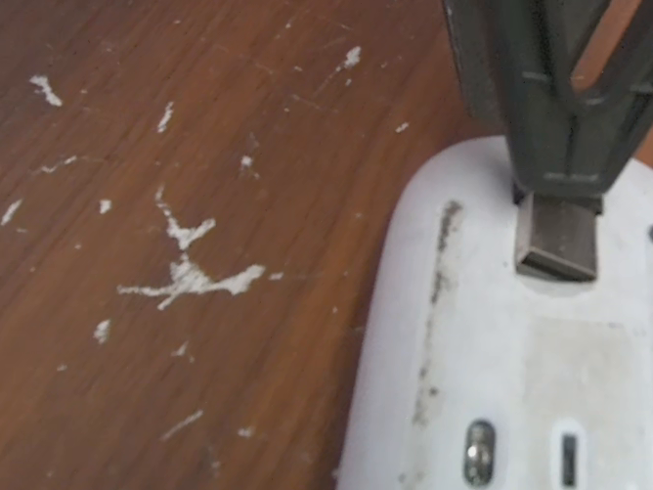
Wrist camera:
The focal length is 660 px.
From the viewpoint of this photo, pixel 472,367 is 9.8 centimeters away.
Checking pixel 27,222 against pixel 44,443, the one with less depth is pixel 44,443.
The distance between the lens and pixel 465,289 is 10.6 centimeters.
